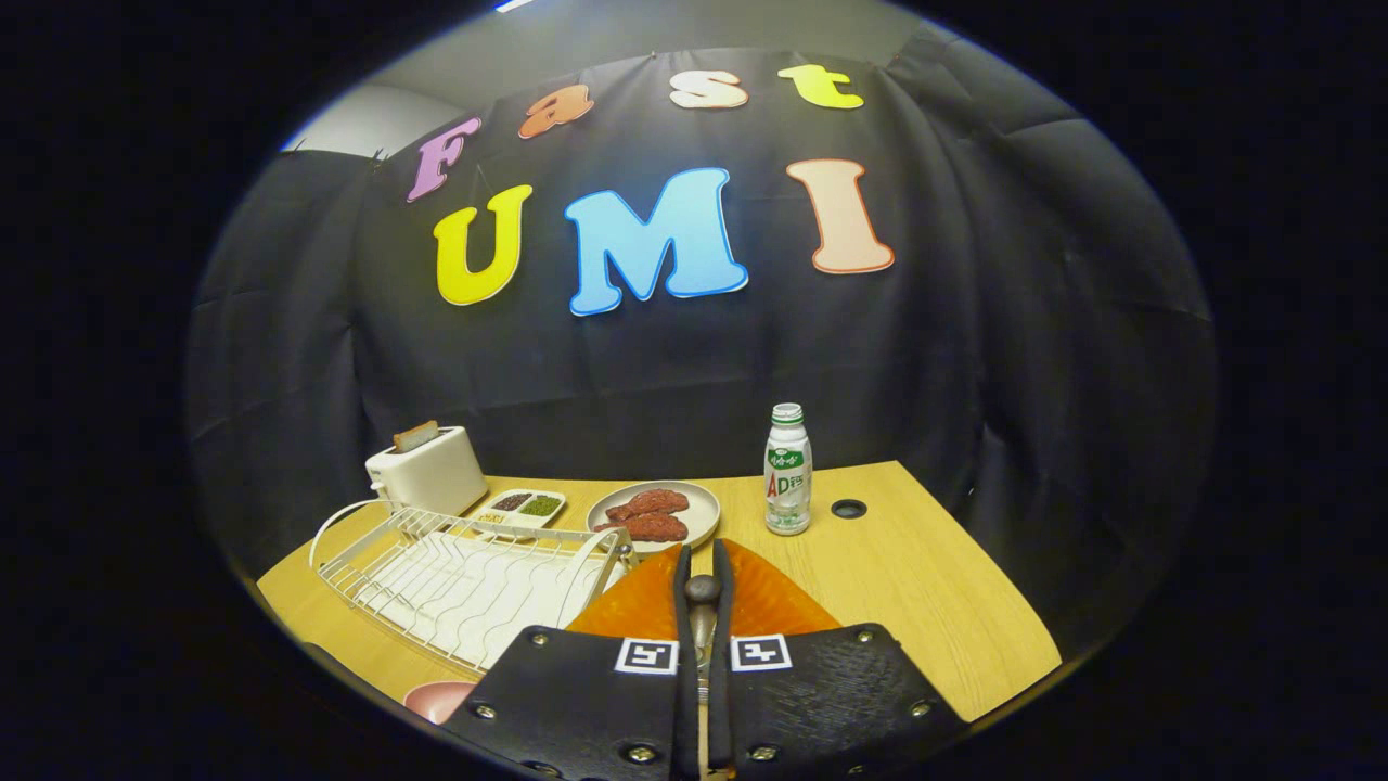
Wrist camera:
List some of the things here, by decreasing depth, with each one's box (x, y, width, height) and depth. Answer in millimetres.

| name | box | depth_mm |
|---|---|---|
| colorful letter | [434, 184, 100, 122] | 641 |
| colorful letter | [564, 168, 184, 149] | 583 |
| colorful letter | [786, 159, 108, 114] | 566 |
| brown fried meat | [606, 489, 84, 33] | 537 |
| white plate | [587, 481, 134, 74] | 499 |
| white toaster | [364, 426, 123, 89] | 489 |
| bread slice | [394, 420, 46, 33] | 463 |
| brown fried meat | [594, 512, 95, 30] | 463 |
| white green bottle | [763, 402, 49, 134] | 408 |

